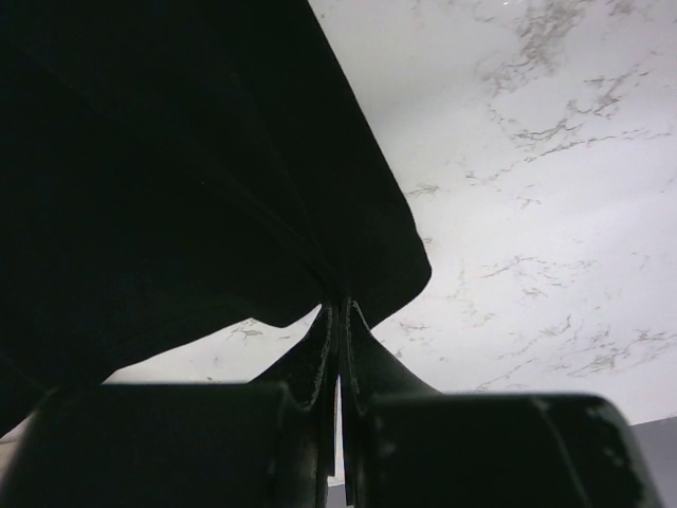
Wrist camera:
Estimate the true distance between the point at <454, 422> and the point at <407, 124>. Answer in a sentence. It's about 6.8 inches.
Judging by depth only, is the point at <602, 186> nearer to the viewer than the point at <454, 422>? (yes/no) no
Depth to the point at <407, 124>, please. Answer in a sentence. Its depth is about 7.4 inches.
